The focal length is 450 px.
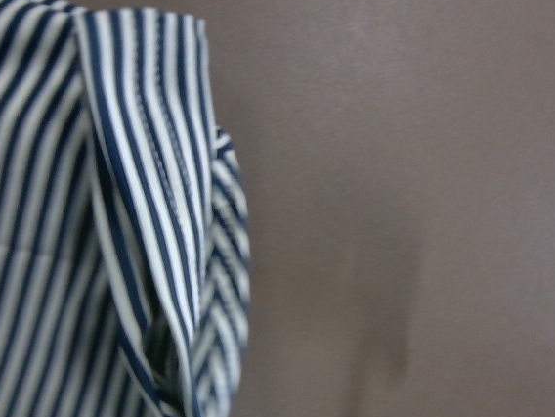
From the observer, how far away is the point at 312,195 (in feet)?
0.546

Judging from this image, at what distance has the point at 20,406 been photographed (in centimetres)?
13.6

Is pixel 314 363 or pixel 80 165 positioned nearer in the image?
pixel 80 165

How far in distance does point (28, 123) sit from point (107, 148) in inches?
1.09

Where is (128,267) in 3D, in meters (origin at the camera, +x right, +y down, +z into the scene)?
(-0.043, 0.017, 0.131)

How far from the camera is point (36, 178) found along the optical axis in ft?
0.440

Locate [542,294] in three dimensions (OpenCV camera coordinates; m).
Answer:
(0.114, 0.037, 0.192)

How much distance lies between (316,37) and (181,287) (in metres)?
0.102

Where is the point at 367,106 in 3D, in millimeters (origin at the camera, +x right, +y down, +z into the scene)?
(35, -39, 172)

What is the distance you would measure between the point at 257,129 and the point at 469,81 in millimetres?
92

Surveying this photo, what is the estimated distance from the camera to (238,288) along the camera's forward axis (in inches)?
6.02

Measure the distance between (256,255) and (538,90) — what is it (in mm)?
142

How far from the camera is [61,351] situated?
5.46 inches

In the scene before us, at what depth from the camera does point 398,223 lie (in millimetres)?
175

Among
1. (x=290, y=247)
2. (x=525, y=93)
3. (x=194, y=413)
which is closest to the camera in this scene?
(x=194, y=413)

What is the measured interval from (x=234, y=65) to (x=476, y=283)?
129 mm

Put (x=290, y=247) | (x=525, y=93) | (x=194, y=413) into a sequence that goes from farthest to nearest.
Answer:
1. (x=525, y=93)
2. (x=290, y=247)
3. (x=194, y=413)

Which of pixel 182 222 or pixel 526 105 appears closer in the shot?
pixel 182 222

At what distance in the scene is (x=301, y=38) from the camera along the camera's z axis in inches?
6.54

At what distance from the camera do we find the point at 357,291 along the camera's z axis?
170 mm

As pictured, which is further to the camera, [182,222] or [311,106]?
[311,106]

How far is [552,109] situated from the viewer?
194 millimetres
